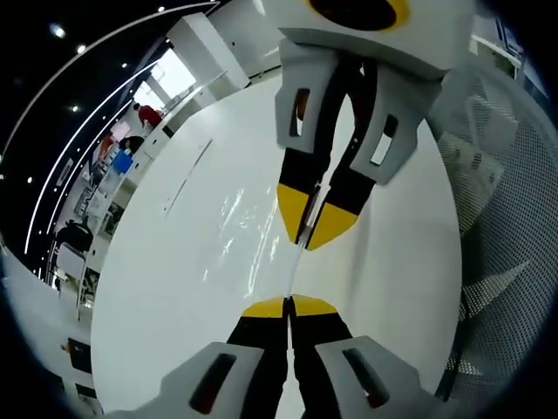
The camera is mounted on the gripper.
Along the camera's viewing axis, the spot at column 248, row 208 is 0.295 m out.
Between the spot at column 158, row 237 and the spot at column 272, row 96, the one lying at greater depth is the spot at column 272, row 96.
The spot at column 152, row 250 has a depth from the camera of 0.369 m.
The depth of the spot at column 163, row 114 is 3.554 m.
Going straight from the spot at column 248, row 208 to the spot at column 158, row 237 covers 0.282 m.
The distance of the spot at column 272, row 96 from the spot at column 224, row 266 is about 0.566 m.
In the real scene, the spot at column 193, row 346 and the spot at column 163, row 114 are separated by 5.239 m, point to point.
